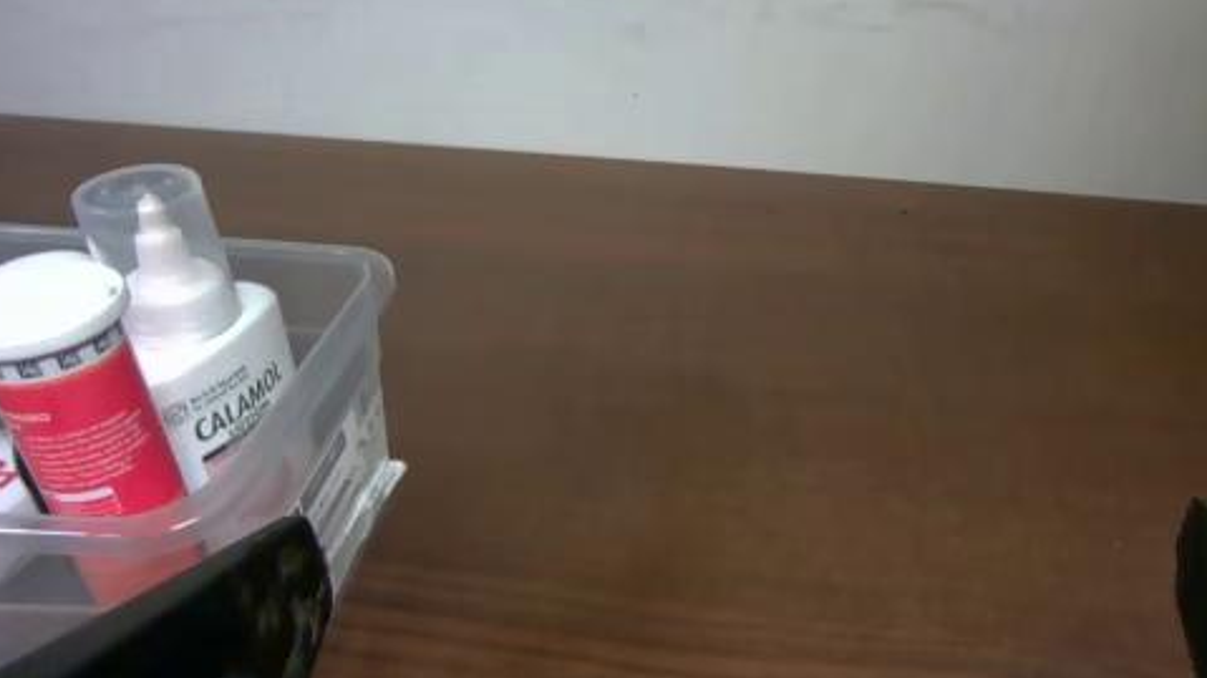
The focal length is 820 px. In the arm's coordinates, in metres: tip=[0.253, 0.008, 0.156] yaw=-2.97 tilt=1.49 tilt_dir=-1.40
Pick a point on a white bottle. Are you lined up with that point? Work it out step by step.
White bottle: pixel (202, 318)
Where the gripper would land if lowered vertically: below the picture
Error right in the picture ≈ -0.143 m
Error up in the picture ≈ 0.124 m
Picture right, in the arm's axes = (cos(yaw), sin(yaw)) = (cos(-2.97), sin(-2.97)) = (-0.985, -0.171)
Picture up, in the arm's axes = (-sin(yaw), cos(yaw)) = (0.171, -0.985)
Move = error right * picture right + error up * picture up = -0.143 * (-0.985, -0.171) + 0.124 * (0.171, -0.985) = (0.162, -0.098) m
New position = tip + move = (0.253, 0.008) + (0.162, -0.098) = (0.415, -0.090) m
Length of the move = sqrt(0.162^2 + (-0.098)^2) = 0.189 m
Lined up (within 0.02 m)? 0.189 >= 0.02, so no
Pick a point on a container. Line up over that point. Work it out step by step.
Container: pixel (248, 492)
Where the gripper would land if lowered vertically: below the picture
Error right in the picture ≈ -0.113 m
Error up in the picture ≈ 0.081 m
Picture right, in the arm's axes = (cos(yaw), sin(yaw)) = (cos(-2.97), sin(-2.97)) = (-0.985, -0.171)
Picture up, in the arm's axes = (-sin(yaw), cos(yaw)) = (0.171, -0.985)
Move = error right * picture right + error up * picture up = -0.113 * (-0.985, -0.171) + 0.081 * (0.171, -0.985) = (0.125, -0.060) m
New position = tip + move = (0.253, 0.008) + (0.125, -0.060) = (0.378, -0.052) m
Length of the move = sqrt(0.125^2 + (-0.060)^2) = 0.139 m
Lined up before moving (within 0.02 m)? 0.139 >= 0.02, so no
